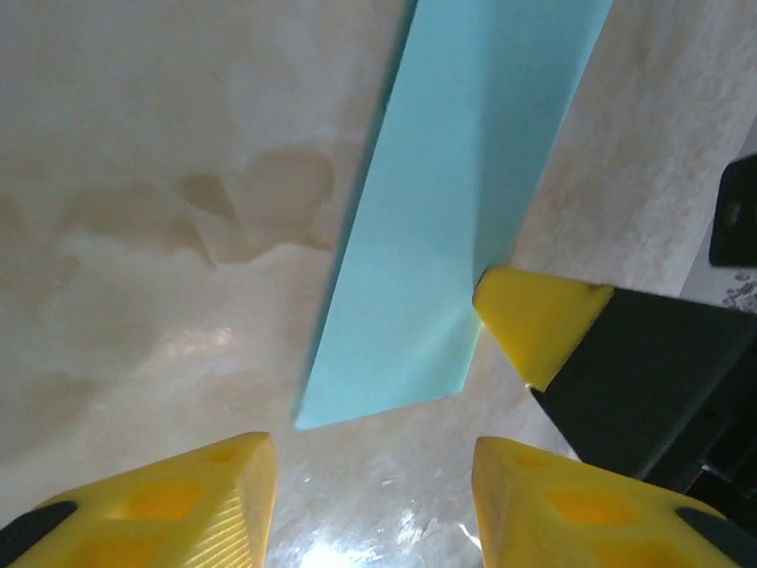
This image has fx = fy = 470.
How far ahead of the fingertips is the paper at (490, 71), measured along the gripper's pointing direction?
about 9.4 cm

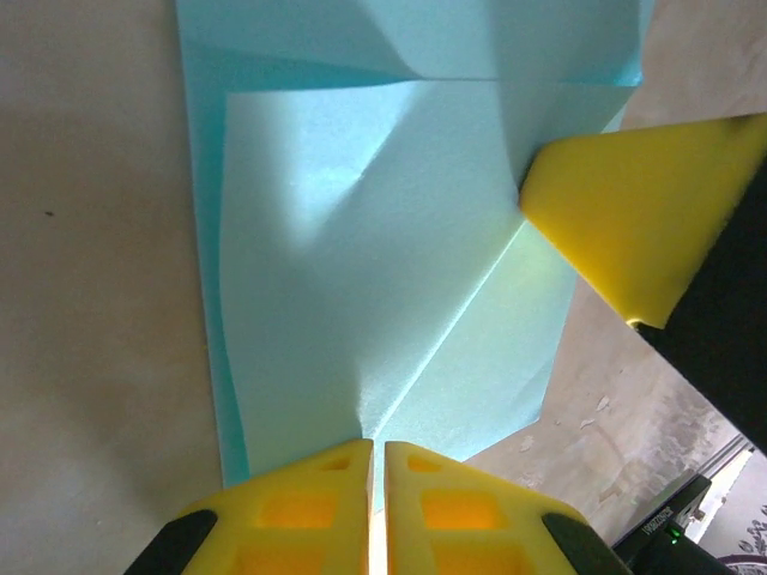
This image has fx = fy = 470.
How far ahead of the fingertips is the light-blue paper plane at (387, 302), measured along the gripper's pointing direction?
about 0.8 cm

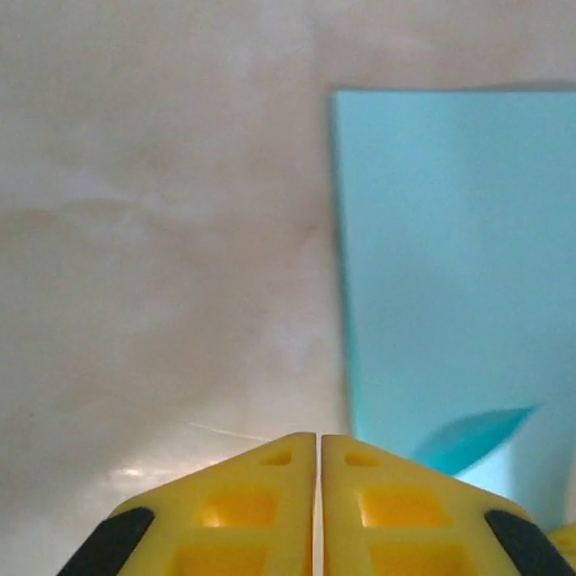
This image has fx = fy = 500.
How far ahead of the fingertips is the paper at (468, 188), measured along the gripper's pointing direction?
about 6.0 cm

